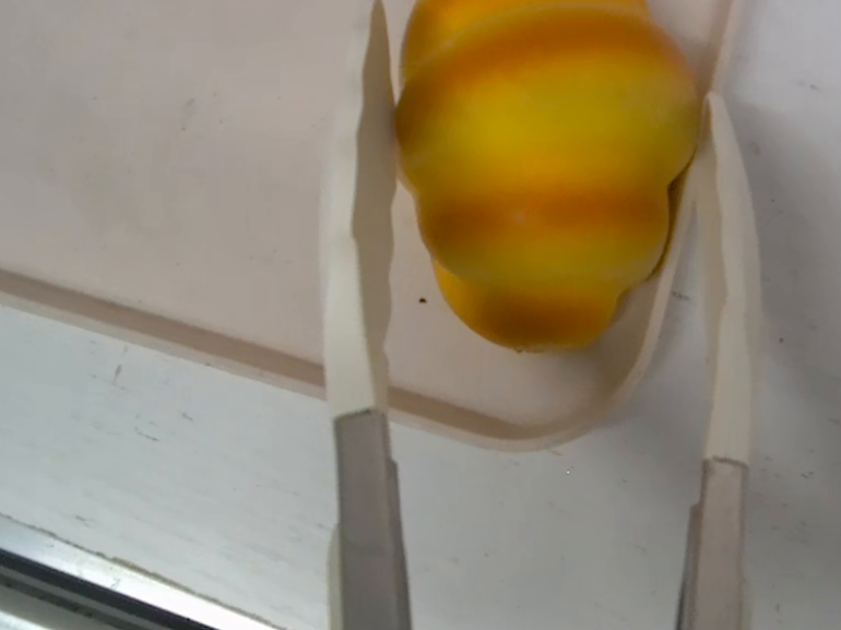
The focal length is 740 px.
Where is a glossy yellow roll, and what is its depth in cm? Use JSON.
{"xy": [551, 93], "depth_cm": 13.7}
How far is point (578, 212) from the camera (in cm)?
14.1
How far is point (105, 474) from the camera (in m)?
0.189
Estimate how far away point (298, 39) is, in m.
0.190
